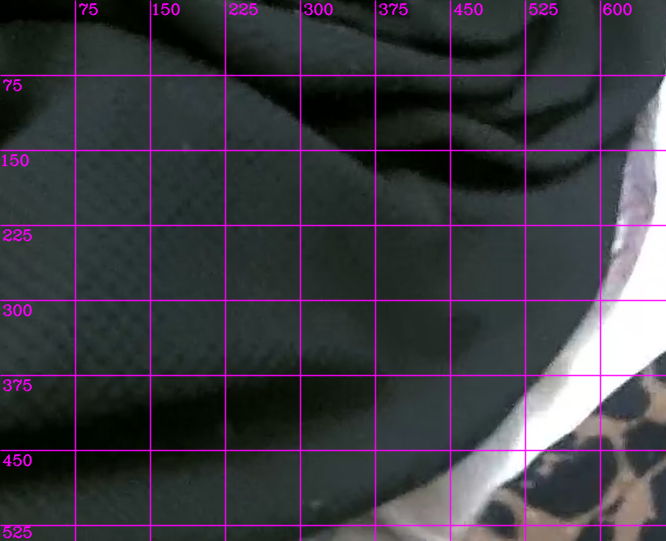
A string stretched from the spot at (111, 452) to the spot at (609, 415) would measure 0.109 meters.
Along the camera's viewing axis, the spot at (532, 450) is 0.170 meters out.
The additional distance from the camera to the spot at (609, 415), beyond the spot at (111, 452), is 0.053 meters.
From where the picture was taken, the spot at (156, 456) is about 0.114 meters away.
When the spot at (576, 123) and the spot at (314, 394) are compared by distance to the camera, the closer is the spot at (314, 394).
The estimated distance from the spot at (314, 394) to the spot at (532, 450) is 0.065 meters.
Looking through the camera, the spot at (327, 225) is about 0.138 meters away.
